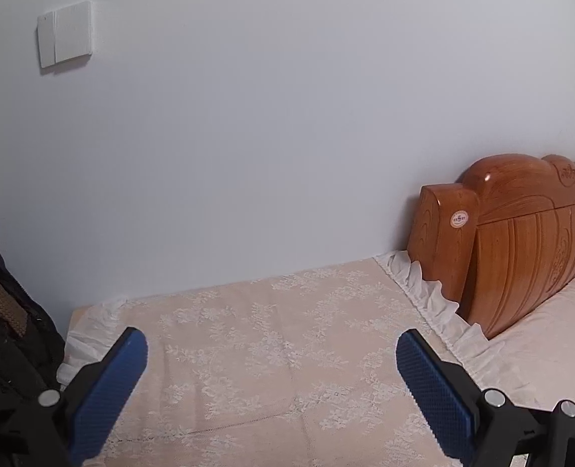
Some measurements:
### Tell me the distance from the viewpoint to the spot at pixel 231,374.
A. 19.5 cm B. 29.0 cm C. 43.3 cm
C. 43.3 cm

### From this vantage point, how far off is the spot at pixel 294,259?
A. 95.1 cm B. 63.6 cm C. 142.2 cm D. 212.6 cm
B. 63.6 cm

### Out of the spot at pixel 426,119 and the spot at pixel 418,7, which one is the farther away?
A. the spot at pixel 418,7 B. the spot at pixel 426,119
B. the spot at pixel 426,119

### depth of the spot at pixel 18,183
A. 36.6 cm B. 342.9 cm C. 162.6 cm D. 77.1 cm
A. 36.6 cm

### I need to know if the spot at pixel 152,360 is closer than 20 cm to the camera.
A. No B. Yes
A. No

